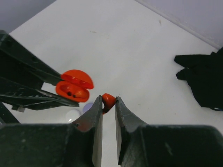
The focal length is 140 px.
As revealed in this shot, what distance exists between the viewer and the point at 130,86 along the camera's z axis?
488mm

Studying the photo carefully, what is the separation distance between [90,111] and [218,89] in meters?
0.45

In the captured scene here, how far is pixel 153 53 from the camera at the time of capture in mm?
540

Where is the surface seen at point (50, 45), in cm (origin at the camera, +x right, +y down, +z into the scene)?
(-24.8, -15.4, 54.8)

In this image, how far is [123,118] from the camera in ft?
0.29

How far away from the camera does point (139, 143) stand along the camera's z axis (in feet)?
0.14

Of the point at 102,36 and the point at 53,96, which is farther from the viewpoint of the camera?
the point at 102,36

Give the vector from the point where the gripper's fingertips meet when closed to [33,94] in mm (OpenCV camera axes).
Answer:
(-98, -3, 23)

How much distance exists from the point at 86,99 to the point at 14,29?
64.8 centimetres

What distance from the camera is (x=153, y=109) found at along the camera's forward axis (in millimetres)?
459

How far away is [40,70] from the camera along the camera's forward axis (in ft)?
0.60

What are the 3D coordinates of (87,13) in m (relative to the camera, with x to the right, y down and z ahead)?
(-0.106, -0.317, 0.612)

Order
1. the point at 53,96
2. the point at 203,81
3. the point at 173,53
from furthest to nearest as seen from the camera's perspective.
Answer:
the point at 173,53 → the point at 203,81 → the point at 53,96

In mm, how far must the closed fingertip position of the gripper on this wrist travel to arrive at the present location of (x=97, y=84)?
345

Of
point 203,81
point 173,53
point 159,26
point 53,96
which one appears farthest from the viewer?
point 159,26

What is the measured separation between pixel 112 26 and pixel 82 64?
8.72 inches

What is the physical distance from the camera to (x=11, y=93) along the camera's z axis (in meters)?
0.16

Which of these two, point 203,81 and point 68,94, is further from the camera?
point 203,81

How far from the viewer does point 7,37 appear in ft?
0.51

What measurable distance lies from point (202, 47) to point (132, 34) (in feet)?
0.96

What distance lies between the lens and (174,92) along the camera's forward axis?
482 millimetres

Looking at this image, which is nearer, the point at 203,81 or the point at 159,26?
the point at 203,81

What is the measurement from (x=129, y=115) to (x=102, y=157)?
375 millimetres

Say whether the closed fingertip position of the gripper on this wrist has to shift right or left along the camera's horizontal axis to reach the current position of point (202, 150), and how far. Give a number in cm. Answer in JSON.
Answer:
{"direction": "right", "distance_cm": 2.2}

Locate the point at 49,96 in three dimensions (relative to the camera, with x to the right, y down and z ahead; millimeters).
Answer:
(-84, 17, 182)

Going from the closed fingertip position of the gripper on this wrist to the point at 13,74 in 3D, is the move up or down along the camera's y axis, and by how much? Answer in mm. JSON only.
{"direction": "up", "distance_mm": 29}

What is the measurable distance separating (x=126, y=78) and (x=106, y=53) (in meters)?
0.13
